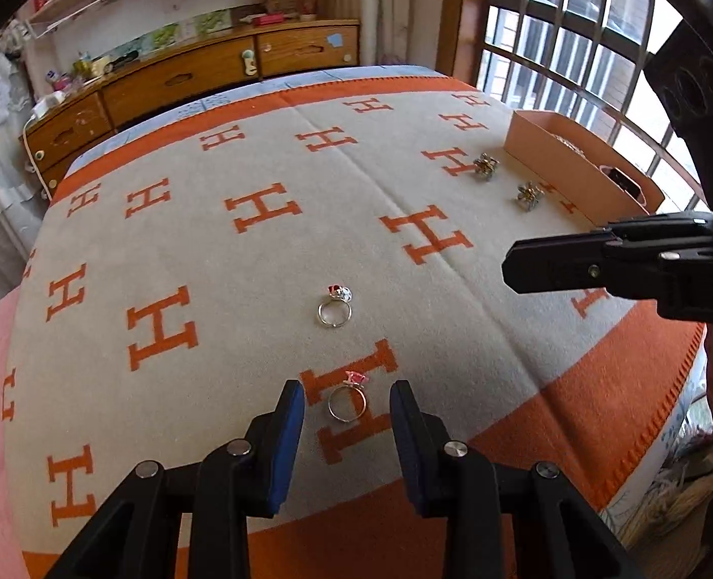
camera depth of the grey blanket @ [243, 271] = 174 mm
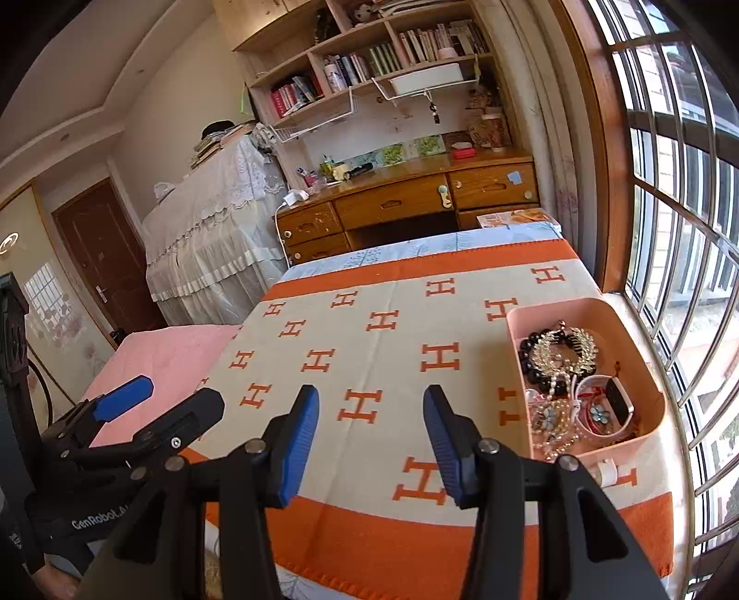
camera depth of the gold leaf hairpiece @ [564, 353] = 253 mm
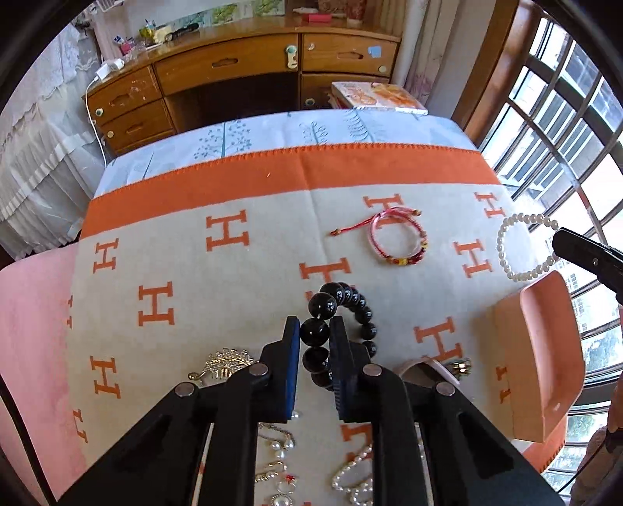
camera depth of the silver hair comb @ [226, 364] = 182 mm
